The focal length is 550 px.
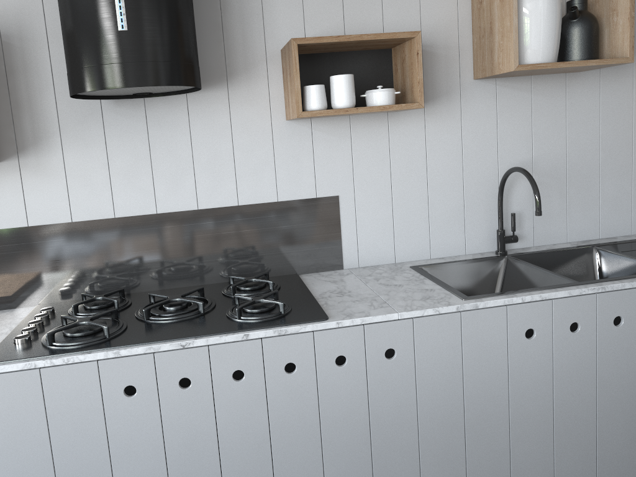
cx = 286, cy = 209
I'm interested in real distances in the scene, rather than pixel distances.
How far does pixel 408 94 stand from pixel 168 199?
97 cm

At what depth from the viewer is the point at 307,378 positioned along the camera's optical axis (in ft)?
5.32

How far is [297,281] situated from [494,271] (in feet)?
2.58

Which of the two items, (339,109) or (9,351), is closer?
(9,351)

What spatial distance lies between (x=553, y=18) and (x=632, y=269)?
97 cm

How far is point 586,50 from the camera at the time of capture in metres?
2.01

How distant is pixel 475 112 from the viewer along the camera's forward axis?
220cm

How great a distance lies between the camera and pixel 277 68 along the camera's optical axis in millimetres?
2054

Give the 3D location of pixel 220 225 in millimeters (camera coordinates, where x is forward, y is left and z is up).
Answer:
(2095, 252, -61)

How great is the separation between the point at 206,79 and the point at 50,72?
54cm

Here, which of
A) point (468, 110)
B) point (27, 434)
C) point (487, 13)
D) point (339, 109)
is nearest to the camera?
point (27, 434)

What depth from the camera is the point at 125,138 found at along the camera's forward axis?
200cm

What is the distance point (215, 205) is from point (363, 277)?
0.62 m

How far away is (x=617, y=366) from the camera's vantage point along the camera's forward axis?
5.84ft

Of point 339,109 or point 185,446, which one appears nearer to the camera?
point 185,446

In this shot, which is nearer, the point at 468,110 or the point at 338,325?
the point at 338,325

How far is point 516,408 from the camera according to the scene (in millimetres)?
1741

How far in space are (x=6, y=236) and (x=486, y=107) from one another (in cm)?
189

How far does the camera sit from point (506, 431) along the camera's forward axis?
5.73 ft

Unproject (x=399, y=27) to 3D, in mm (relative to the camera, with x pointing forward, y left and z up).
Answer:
(2105, -433, 698)

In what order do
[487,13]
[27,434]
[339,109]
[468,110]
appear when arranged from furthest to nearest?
[468,110]
[487,13]
[339,109]
[27,434]

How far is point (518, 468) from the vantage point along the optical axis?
1772 millimetres

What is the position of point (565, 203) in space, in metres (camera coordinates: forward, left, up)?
(2.31, -1.17, 0.02)
